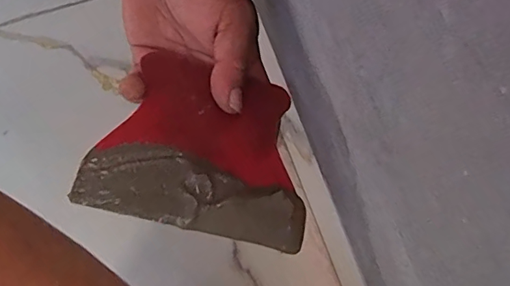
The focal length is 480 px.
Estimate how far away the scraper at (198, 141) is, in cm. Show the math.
Edges: (82, 161), (306, 213)
Actual span ≈ 13.5 cm
Span in pixels = √((306 − 82)² + (213 − 161)²) = 230 px
Depth = focal length × actual span / span in pixels = 480 × 13.5 / 230 = 28.2 cm
